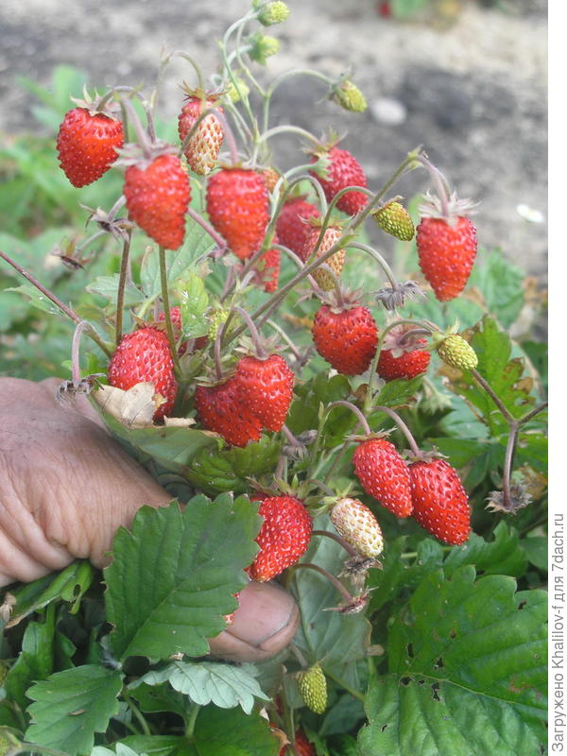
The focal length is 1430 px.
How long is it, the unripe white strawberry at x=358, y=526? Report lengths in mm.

17 millimeters

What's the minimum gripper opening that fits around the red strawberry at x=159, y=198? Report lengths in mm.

14 millimeters

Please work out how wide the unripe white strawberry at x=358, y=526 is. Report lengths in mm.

9 millimeters

